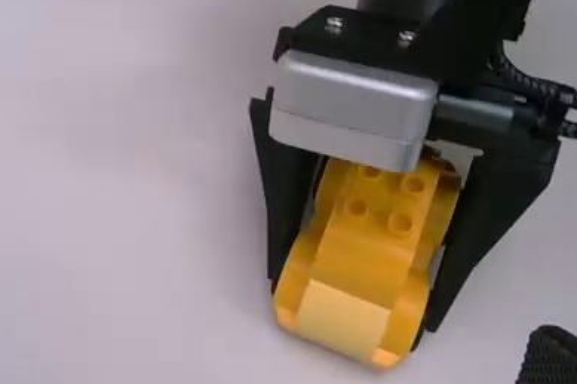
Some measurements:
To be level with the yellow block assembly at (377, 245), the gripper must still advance 4.0in.
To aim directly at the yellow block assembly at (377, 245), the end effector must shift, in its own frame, down.
